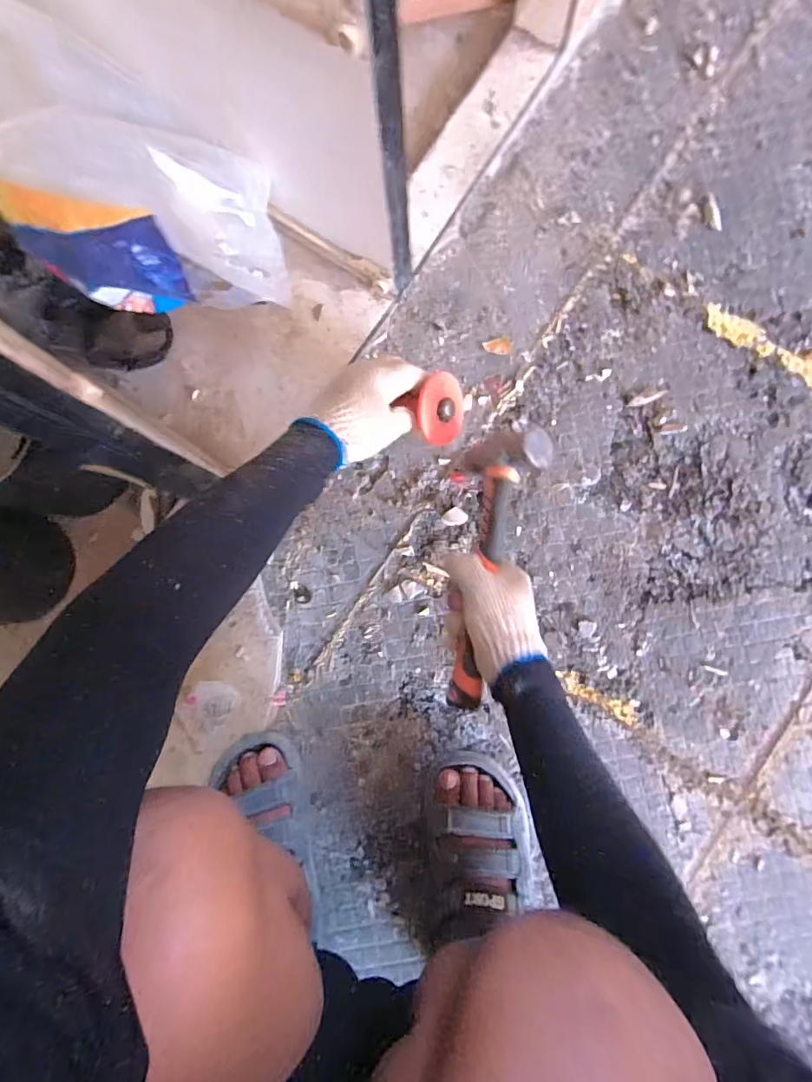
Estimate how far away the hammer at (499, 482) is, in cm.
49.6
